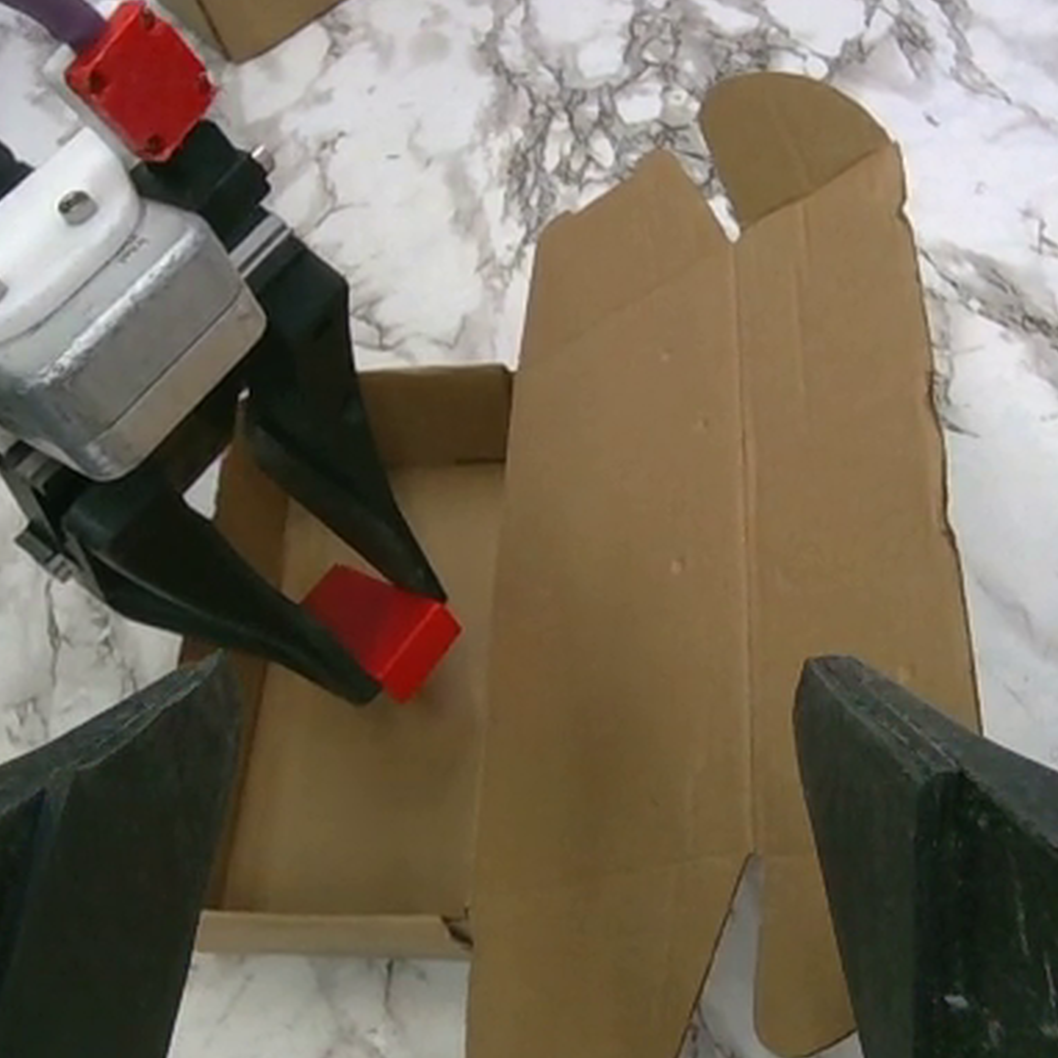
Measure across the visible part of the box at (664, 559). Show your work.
Physical size ≈ 24.7 cm
Opposite edges: (468, 1034), (852, 105)
Size in pixels = √((852 - 468)² + (1034 - 105)²) = 1005 px
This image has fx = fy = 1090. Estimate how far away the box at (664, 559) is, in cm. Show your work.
Depth = focal length · physical size / size in pixels = 1090 · 24.7 / 1005 = 26.8 cm
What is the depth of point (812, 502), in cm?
24.5
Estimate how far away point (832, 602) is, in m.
0.228
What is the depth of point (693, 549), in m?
0.265
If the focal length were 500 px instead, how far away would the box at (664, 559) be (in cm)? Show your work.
Depth = focal length · physical size / size in pixels = 500 · 24.7 / 1005 = 12.3 cm
